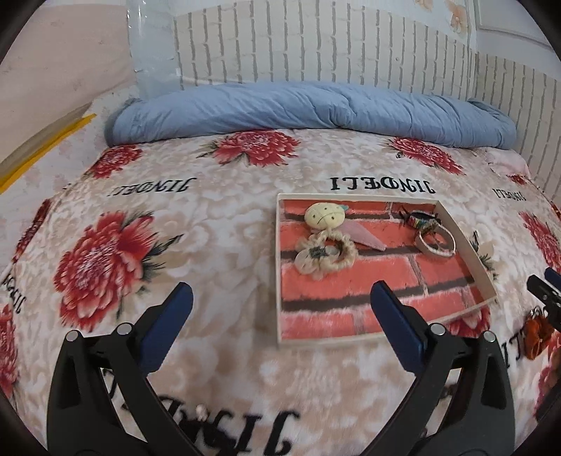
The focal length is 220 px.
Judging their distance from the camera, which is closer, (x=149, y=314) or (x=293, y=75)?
(x=149, y=314)

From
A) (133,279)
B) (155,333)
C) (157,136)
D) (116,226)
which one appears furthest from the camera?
(157,136)

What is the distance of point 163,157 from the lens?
590 millimetres

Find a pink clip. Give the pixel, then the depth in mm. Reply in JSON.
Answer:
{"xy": [365, 239], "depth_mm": 299}

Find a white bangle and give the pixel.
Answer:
(435,242)

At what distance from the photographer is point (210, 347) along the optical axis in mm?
203

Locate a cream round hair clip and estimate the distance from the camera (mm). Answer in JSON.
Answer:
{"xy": [324, 216], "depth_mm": 296}

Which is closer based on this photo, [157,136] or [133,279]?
[133,279]

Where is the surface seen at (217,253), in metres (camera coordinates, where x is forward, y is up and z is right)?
(0.305, -0.043, -0.092)

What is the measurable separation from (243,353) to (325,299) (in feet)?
0.375

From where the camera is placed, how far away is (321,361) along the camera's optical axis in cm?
19.4

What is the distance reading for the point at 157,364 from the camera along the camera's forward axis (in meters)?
0.063

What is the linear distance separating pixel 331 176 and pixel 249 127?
380mm

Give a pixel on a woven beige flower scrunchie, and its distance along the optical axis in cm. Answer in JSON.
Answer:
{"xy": [326, 253], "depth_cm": 28.0}

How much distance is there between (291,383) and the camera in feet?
0.577

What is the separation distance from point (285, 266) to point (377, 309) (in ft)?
0.612

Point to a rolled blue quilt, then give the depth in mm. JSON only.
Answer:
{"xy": [316, 109], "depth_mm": 654}

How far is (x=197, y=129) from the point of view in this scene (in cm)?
67.0

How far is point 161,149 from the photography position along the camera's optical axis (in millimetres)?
651

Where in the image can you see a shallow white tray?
(466, 242)

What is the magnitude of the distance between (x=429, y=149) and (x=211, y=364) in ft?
2.832

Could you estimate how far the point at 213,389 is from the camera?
0.547 ft

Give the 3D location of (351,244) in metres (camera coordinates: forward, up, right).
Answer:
(0.285, -0.029, 0.098)
